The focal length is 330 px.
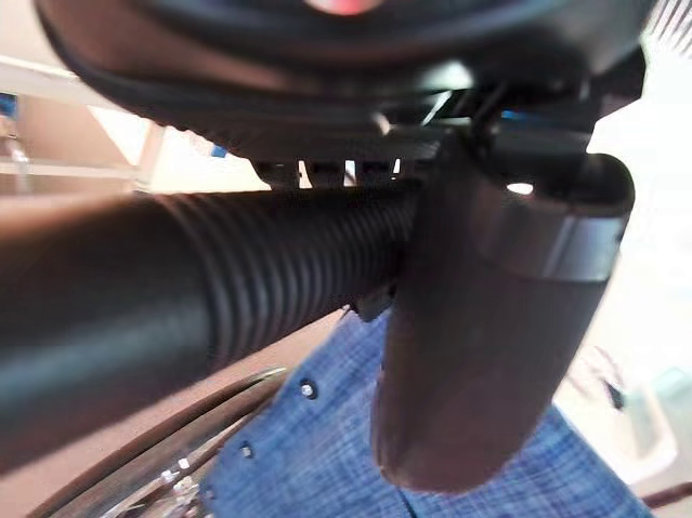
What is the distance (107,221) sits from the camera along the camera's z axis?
0.039 metres

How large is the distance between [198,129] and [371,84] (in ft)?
0.098

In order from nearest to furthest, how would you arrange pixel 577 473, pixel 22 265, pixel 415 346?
pixel 22 265 < pixel 415 346 < pixel 577 473

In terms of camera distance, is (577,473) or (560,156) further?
(577,473)

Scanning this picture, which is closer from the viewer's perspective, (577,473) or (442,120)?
(442,120)

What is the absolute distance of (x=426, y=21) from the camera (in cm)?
4.0

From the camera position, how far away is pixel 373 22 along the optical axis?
3.9cm

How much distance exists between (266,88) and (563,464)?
0.176m

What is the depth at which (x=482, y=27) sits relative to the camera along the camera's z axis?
4.0 centimetres

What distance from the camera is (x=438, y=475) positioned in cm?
6.4

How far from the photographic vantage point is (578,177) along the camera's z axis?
0.045m

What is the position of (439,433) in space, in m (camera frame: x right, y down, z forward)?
(0.017, 0.032, 0.059)

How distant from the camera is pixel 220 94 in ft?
0.161

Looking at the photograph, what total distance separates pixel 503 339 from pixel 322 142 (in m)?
0.049

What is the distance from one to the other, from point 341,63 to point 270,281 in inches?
1.23

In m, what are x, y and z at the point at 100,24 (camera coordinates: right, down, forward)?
(-0.028, -0.027, 0.040)

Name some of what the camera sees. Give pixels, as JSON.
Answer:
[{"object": "ribbed push handle", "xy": [206, 286]}]

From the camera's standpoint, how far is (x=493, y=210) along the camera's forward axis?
0.044 metres
